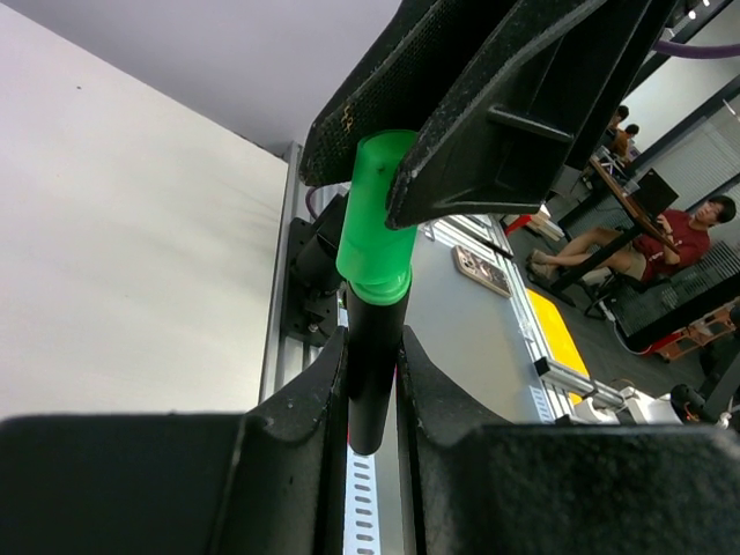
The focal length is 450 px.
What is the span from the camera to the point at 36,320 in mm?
346

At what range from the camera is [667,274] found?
12.453ft

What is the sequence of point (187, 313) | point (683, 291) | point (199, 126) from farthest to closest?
point (683, 291) > point (199, 126) > point (187, 313)

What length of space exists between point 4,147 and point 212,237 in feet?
0.67

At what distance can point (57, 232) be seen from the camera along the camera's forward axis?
0.40 metres

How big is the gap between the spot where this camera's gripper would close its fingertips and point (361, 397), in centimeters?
2.2

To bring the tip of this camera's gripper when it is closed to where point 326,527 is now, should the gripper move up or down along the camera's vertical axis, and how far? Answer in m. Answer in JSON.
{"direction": "down", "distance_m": 0.019}

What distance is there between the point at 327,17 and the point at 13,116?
411mm

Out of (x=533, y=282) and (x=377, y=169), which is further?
(x=533, y=282)

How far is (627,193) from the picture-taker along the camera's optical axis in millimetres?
3453

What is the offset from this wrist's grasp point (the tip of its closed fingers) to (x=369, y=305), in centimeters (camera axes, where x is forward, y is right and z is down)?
(-3.5, 0.0, -1.2)

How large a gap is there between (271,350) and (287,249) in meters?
0.16

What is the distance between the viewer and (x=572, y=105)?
0.411 feet

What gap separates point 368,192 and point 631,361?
15.296 feet

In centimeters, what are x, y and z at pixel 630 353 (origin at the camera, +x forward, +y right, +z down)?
(419.3, 236.9, 68.5)

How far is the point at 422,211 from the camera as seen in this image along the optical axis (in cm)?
9.5

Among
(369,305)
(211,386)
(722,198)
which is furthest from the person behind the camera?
(722,198)

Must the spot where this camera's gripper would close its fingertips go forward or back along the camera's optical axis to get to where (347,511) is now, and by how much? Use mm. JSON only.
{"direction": "forward", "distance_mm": 260}

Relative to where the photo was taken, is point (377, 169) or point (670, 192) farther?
point (670, 192)

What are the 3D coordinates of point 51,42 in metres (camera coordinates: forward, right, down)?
(0.552, -0.401, -0.293)

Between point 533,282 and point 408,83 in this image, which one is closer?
point 408,83

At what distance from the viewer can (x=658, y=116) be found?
445.1 centimetres

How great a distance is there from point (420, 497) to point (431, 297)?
2.250ft

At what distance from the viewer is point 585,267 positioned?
3.80 metres

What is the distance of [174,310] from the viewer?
16.87 inches

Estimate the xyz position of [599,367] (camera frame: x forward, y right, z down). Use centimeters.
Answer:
(349.4, 172.9, 67.8)

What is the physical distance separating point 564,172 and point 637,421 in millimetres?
923
